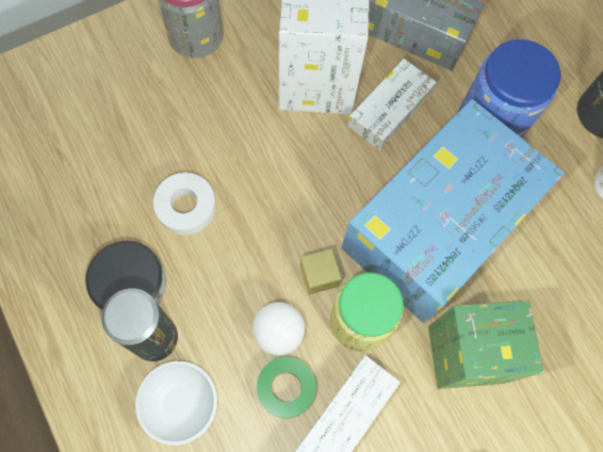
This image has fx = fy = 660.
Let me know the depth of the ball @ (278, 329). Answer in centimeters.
Approximately 68.5 centimeters.
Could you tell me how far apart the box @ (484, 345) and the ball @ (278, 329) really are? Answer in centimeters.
Approximately 20.6 centimeters.
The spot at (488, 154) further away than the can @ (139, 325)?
Yes.
